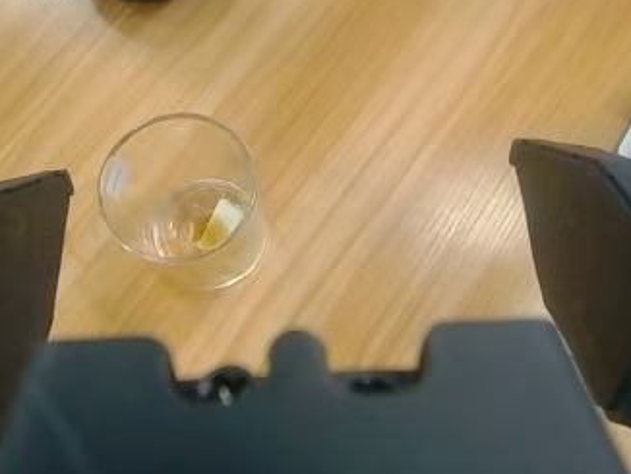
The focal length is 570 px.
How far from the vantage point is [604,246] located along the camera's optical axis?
92 millimetres

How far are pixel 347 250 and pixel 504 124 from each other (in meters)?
0.123

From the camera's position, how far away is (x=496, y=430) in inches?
1.98

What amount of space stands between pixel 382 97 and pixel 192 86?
120 mm

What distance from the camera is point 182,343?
31.8 centimetres

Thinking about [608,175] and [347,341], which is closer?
[608,175]

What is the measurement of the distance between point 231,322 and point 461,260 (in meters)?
0.134

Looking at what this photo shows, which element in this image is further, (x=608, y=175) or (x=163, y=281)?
(x=163, y=281)

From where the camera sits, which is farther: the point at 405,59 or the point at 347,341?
the point at 405,59

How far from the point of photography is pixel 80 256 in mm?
331

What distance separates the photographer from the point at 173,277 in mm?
324

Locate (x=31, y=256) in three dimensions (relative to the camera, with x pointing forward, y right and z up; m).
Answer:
(0.101, -0.051, -0.003)

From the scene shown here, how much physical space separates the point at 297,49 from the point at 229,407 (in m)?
0.343

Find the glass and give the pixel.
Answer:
(182, 202)

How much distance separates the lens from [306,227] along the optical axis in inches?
13.17

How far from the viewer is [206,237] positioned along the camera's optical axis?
1.092ft

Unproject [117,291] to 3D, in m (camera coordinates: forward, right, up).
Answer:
(0.325, -0.114, -0.031)

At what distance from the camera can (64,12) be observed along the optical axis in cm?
37.5
